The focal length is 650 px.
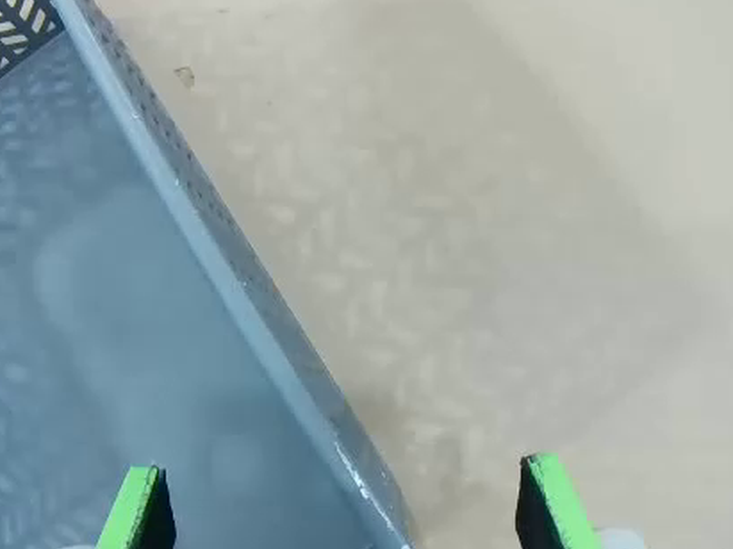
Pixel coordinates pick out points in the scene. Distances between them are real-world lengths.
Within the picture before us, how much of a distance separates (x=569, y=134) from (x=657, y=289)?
73 millimetres

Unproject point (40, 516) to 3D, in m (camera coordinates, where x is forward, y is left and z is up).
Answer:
(0.245, 0.142, -0.107)

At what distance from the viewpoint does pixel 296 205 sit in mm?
261

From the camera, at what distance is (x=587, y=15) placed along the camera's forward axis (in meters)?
0.264

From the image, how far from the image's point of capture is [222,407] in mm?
246

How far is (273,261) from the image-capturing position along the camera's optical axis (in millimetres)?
259

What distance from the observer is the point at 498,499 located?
0.776 feet

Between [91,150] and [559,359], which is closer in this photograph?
[559,359]

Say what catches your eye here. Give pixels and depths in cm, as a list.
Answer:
- brown table (527, 157): 25.7 cm

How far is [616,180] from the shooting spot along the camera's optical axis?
0.252 m

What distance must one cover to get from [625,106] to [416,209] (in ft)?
0.337

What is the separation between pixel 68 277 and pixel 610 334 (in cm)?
22.8

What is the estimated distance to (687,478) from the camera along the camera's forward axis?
0.757 feet

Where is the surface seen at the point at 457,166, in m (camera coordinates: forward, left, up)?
(0.258, -0.037, 0.044)

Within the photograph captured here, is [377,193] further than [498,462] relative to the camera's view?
Yes

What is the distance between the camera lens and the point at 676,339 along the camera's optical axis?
0.240 metres

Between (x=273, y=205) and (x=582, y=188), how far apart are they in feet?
0.417
